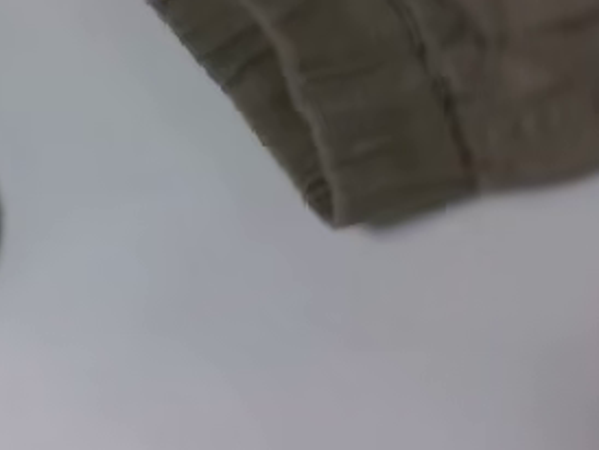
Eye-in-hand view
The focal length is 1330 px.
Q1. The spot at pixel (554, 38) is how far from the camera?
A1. Its depth is about 0.399 metres.

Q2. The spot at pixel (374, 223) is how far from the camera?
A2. Its depth is about 0.402 metres.

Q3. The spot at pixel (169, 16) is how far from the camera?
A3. Its depth is about 0.396 metres.

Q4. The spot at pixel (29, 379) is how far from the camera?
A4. Its depth is about 0.399 metres.

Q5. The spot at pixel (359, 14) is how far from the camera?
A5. Its depth is about 0.394 metres.

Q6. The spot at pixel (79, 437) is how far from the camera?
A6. Its depth is about 0.395 metres.

